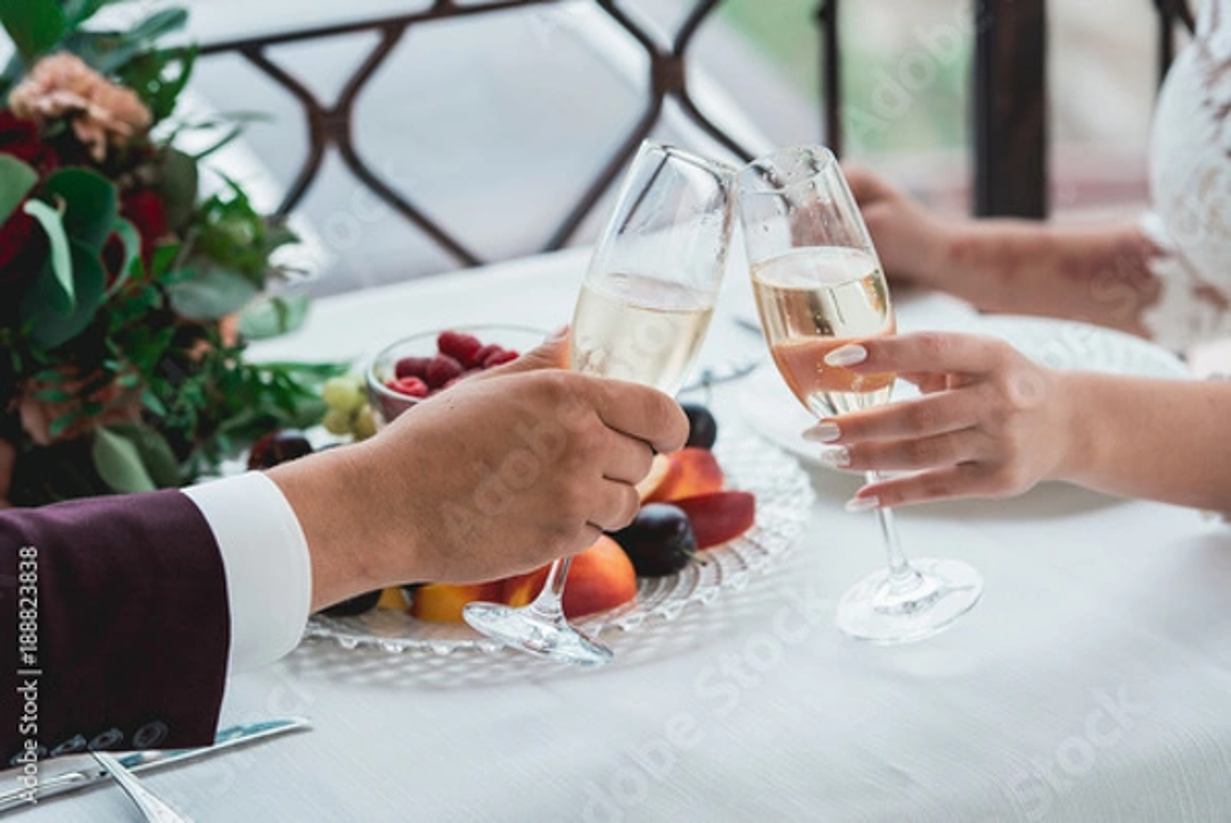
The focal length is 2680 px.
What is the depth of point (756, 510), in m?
1.334
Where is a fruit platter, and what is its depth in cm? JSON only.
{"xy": [610, 577], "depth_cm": 125.1}
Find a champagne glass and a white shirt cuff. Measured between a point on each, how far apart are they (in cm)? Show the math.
Champagne glass: at (637, 335), depth ~ 118.9 cm
White shirt cuff: at (259, 565), depth ~ 112.5 cm
Difference across the image ~ 18.7 cm
Depth difference = 118.9 - 112.5 = 6.4 cm
Total distance = sqrt(difference across the image**2 + depth difference**2) = sqrt(18.7**2 + 6.4**2) = 19.8 cm
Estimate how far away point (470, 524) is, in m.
1.166
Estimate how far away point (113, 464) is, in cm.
138.8
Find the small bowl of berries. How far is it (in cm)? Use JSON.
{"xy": [440, 364], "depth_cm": 133.1}
